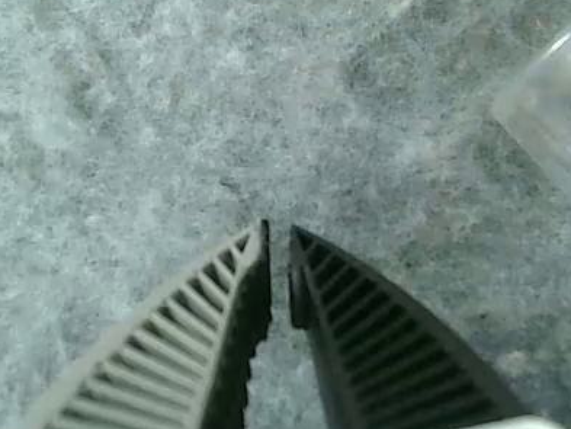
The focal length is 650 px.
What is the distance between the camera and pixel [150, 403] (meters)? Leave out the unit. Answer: 0.089
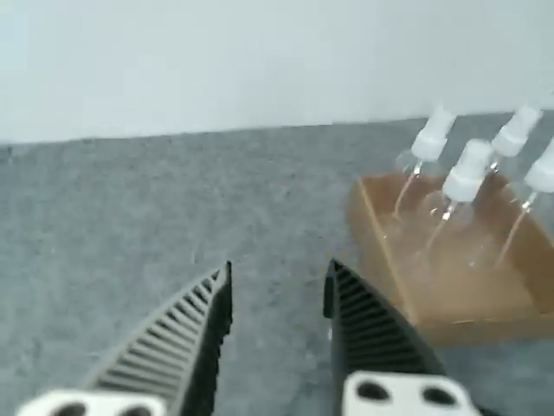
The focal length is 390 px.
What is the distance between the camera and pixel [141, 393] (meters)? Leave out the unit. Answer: 0.075
